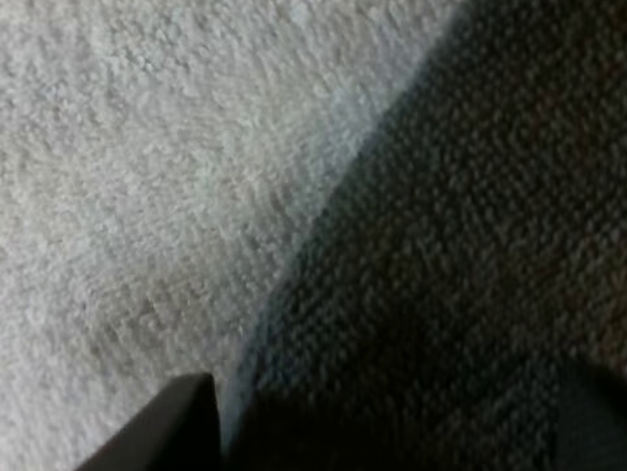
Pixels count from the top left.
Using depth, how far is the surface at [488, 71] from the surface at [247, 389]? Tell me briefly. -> 6.0 centimetres or so.
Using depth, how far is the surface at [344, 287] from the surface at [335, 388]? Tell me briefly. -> 1.5 centimetres or so.
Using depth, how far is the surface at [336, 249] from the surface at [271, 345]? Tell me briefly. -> 1.8 centimetres or so.
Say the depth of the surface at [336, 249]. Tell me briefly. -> Maybe 11.9 centimetres.
